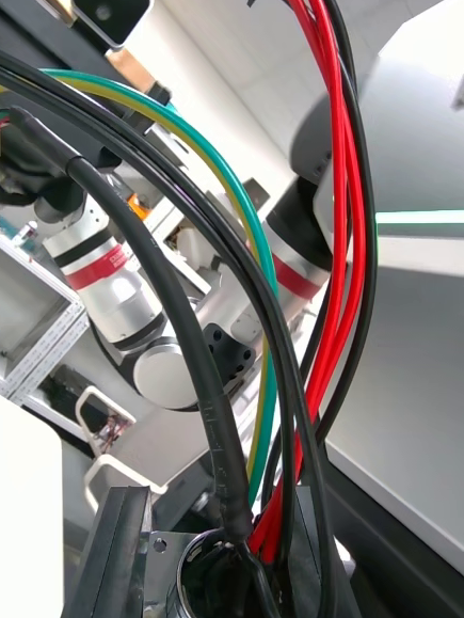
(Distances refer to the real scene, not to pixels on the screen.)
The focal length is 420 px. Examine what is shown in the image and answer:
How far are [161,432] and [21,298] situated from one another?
5.215 feet

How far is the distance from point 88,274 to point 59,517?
1.530 ft

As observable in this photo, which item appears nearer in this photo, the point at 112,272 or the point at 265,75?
the point at 112,272

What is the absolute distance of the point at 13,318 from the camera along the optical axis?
246.6cm

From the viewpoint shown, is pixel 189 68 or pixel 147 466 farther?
pixel 189 68

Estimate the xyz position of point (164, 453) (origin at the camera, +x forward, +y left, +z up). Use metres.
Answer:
(1.268, 0.205, -0.440)

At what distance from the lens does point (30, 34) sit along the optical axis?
0.780ft

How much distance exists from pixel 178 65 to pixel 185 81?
3.92 inches

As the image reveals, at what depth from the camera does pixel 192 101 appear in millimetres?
2710

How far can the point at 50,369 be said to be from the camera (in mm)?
2321

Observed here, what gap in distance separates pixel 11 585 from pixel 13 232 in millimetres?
2147

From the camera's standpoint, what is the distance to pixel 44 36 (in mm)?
239

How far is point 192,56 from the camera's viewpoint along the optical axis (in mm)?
2668

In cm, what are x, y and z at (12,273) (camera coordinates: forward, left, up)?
(241.2, 128.9, 20.7)

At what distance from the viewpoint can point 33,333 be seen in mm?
2458

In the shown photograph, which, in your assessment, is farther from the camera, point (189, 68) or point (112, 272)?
point (189, 68)

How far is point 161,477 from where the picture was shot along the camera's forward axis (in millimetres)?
1205

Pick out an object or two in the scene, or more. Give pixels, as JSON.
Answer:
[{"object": "round metal socket", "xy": [220, 606]}]
